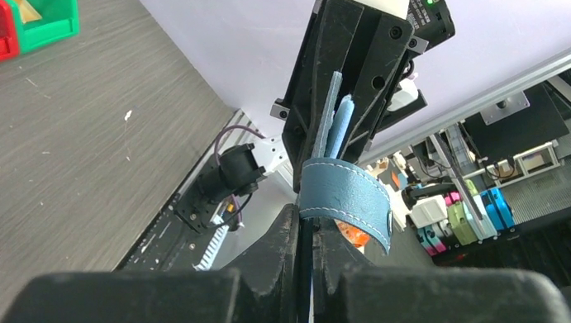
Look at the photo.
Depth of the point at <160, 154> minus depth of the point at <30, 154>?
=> Approximately 18.7 cm
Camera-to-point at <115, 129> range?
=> Approximately 62.5 cm
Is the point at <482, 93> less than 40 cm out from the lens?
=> No
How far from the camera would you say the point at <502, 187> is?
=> Approximately 522.6 cm
